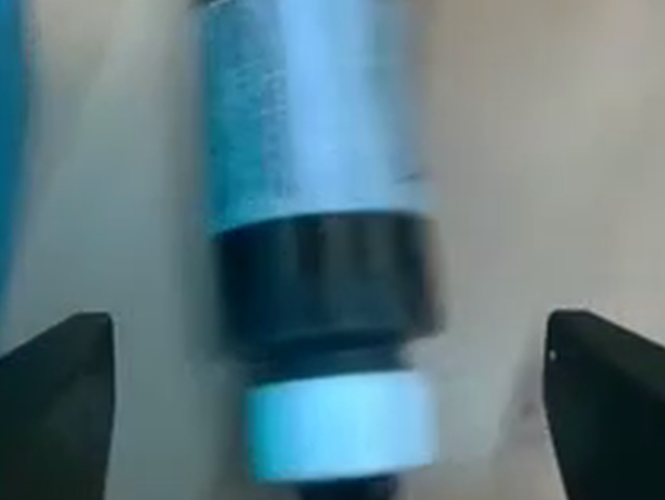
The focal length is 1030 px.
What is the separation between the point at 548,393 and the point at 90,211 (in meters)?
0.096

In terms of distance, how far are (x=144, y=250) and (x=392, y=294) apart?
50 mm

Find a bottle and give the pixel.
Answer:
(316, 211)

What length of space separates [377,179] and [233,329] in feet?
0.100

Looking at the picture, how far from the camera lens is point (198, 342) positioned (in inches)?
6.97

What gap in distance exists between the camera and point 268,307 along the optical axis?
14.8 centimetres

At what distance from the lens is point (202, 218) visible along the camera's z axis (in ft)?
0.593

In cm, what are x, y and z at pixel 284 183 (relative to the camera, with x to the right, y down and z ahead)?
(-0.7, -1.0, 14.9)

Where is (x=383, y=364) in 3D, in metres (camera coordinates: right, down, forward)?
(0.007, 0.016, 0.150)

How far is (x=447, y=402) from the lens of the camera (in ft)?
0.592

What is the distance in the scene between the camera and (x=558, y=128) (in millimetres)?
192

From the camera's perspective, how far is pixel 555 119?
192 mm

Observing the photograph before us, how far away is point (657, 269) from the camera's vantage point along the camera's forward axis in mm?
189

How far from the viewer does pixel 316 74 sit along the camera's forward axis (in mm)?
152

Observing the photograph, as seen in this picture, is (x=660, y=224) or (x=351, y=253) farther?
(x=660, y=224)

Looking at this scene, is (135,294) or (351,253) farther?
(135,294)

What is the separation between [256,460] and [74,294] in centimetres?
4.6
